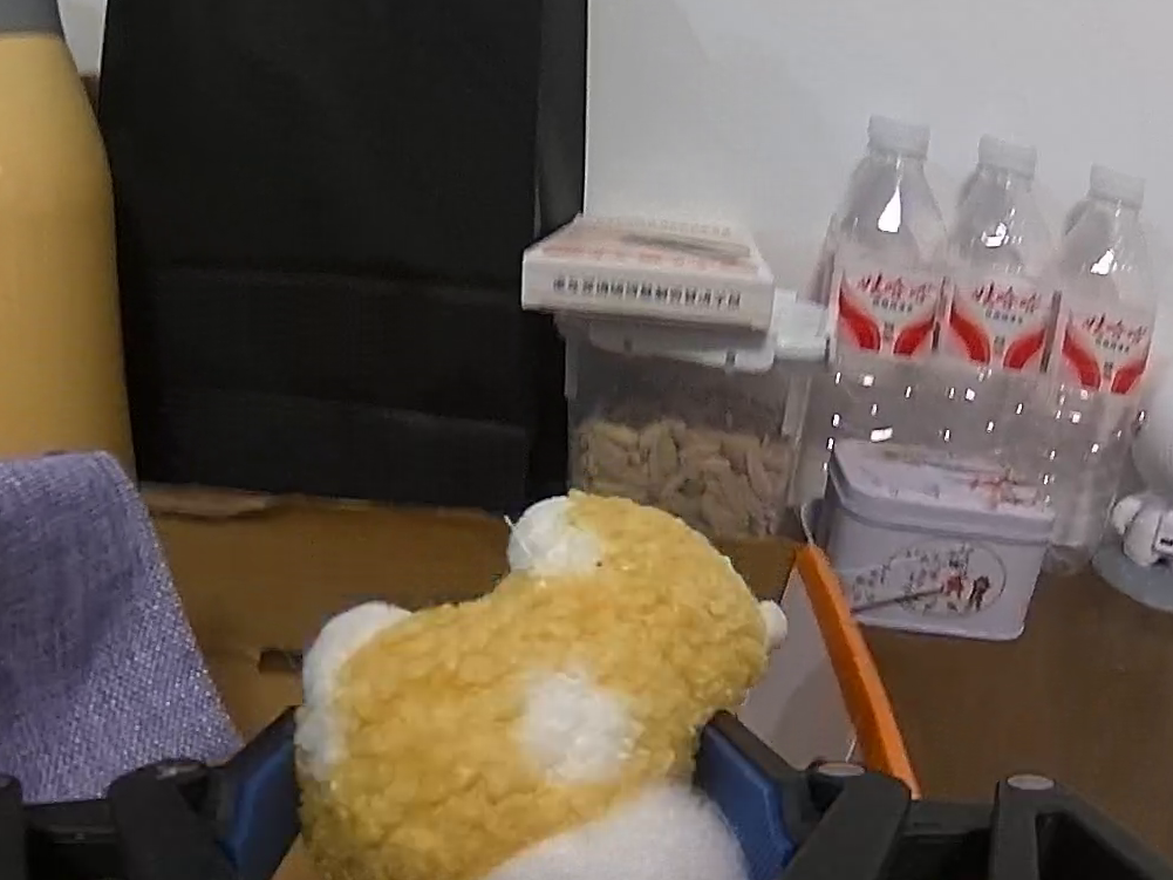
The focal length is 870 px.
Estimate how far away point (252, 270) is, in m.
0.410
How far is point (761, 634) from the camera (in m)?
0.144
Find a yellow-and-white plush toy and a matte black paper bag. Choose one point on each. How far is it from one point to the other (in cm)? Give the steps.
Yellow-and-white plush toy: pixel (492, 756), depth ≈ 11.0 cm
Matte black paper bag: pixel (342, 89), depth ≈ 36.2 cm
Difference across the image ≈ 24.1 cm
Depth difference = 36.2 - 11.0 = 25.2 cm
Distance = √(difference across the image² + depth difference²) = √(24.1² + 25.2²) = 34.9 cm
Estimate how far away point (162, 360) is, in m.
0.438
